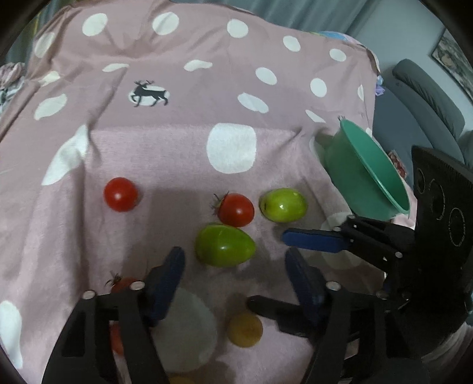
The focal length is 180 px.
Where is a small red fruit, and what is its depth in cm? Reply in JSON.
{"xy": [235, 208], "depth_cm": 15.1}
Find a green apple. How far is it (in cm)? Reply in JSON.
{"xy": [283, 204], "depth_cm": 16.3}
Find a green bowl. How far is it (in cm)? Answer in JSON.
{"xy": [360, 169], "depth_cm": 20.1}
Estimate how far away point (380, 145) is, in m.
0.548
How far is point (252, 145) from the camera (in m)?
0.218
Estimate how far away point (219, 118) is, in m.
0.249
